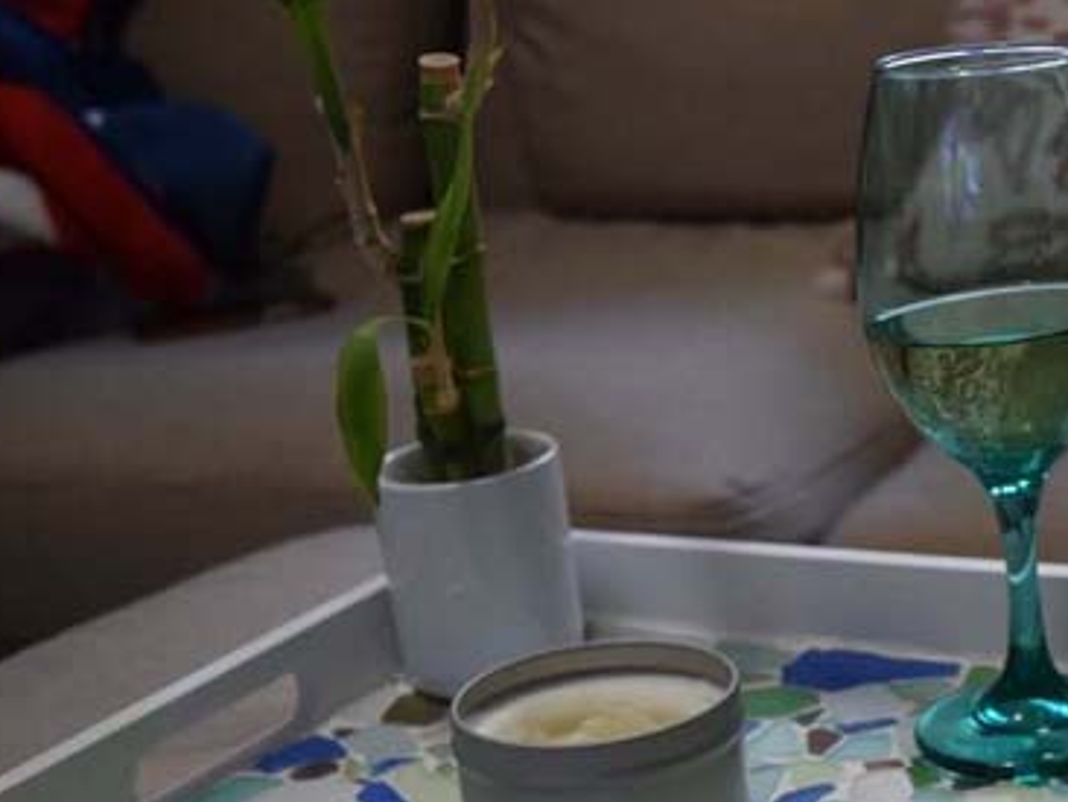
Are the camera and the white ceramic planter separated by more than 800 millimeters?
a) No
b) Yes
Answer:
b
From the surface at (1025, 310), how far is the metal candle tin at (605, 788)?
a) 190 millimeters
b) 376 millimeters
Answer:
a
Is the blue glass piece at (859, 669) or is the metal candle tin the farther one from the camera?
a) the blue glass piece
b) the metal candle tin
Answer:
a
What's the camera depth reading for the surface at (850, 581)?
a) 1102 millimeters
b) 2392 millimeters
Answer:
a
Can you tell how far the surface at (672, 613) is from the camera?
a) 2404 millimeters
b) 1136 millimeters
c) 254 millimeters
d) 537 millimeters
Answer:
b
